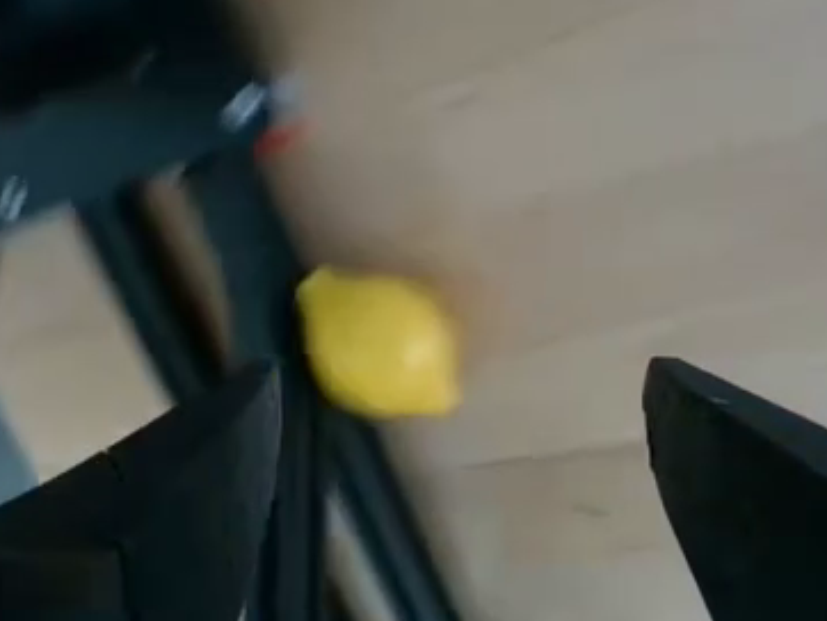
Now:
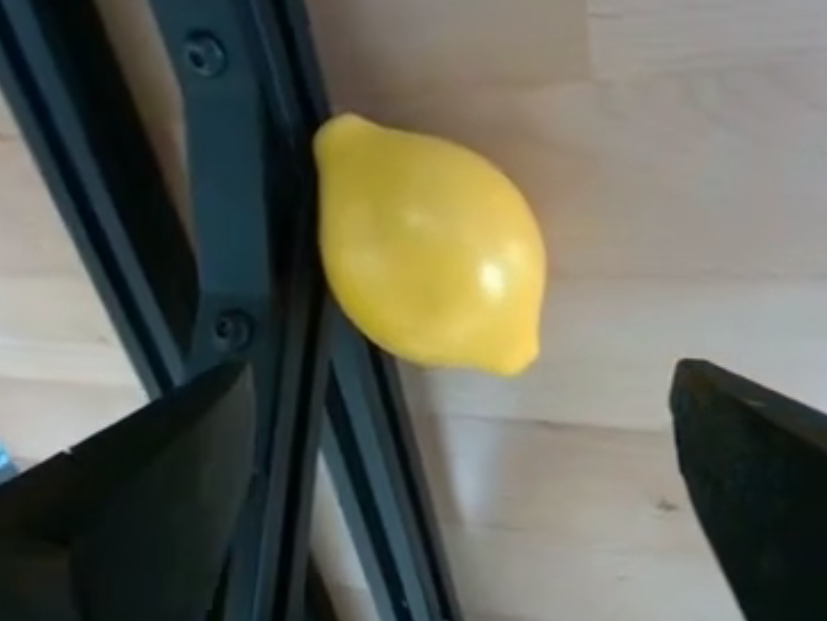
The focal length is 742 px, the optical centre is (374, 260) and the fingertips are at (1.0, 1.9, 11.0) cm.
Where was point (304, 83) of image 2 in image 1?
[290, 259]
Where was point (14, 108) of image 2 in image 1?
[116, 297]
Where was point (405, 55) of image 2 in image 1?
[347, 228]
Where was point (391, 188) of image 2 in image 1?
[349, 313]
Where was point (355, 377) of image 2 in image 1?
[349, 441]
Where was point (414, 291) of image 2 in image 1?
[370, 371]
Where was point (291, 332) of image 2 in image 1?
[298, 420]
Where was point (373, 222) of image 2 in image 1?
[341, 335]
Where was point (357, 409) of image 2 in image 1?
[354, 461]
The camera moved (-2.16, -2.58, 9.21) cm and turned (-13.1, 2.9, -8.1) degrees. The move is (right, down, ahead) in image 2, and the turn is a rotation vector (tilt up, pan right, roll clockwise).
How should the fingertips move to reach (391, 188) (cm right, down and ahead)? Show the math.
Match in image 1: (349, 313)
Lens distortion: small
Without the rotation = (349, 313) rotated by (13.1, -2.9, 8.1) degrees = (316, 136)
Shift in x = 316 − 391 = -75 px
Pixels from centre = 316 − 374 = -58 px
Depth = (focal length × move right − pixels from centre × move ahead) ÷ shift = (742 × (-2.16) − (-58) × 9.21) ÷ (-75) = (-1602.72 − (-534.18)) ÷ (-75) = -1068.54 ÷ (-75) = 14.2 cm
Right of the camera = (x − centre x) × depth ÷ focal length = (391 − 374) × 14.2 ÷ 742 = 0.3 cm
Down from the camera = (y − centre y) × depth ÷ focal length = (188 − 260) × 14.2 ÷ 742 = -1.4 cm
From the fingertips = (right, down, depth) − fingertips = (0.3, -1.4, 14.2) − (1.0, 1.9, 11.0) = (-0.7, -3.3, 3.2) cm
Would closing now pinch that exact spot? no
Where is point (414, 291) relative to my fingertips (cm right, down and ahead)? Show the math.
Match in image 1: (370, 371)
Lens distortion: small
Without the rotation = (370, 371) rotated by (13.1, -2.9, 8.1) degrees = (329, 197)
Shift in y = 197 − 291 = -94 px
Pixels from centre = 197 − 260 = -63 px
Depth = (focal length × move down − pixels from centre × move ahead) ÷ shift = (742 × (-2.58) − (-63) × 9.21) ÷ (-94) = (-1914.36 − (-580.23)) ÷ (-94) = -1334.13 ÷ (-94) = 14.2 cm
Right of the camera = (x − centre x) × depth ÷ focal length = (414 − 374) × 14.2 ÷ 742 = 0.8 cm
Down from the camera = (y − centre y) × depth ÷ focal length = (291 − 260) × 14.2 ÷ 742 = 0.6 cm
From the fingertips = (right, down, depth) − fingertips = (0.8, 0.6, 14.2) − (1.0, 1.9, 11.0) = (-0.2, -1.3, 3.2) cm
Would closing now pinch that exact spot? no
